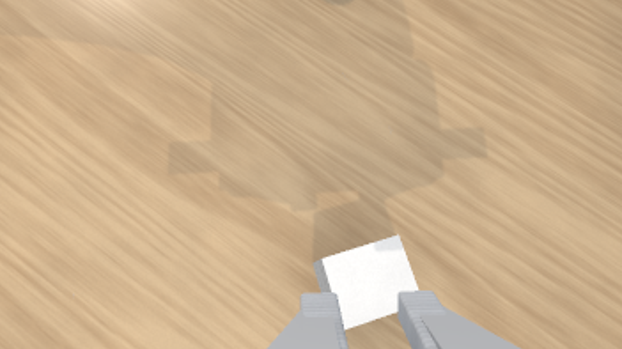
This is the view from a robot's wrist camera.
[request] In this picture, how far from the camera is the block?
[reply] About 157 mm.
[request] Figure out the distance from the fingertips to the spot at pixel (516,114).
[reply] About 137 mm.
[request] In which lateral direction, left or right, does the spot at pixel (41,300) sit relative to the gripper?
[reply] Left.
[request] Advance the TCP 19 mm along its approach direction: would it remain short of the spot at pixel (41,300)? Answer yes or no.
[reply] Yes.
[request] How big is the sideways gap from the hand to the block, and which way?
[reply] Right 5 mm.
